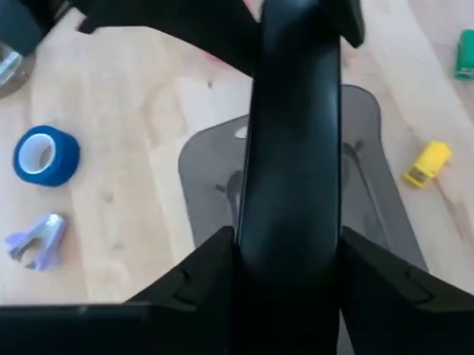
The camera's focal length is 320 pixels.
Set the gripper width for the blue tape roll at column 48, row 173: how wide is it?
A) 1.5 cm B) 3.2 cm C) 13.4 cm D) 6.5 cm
D
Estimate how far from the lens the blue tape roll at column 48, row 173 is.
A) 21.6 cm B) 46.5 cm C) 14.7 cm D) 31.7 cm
D
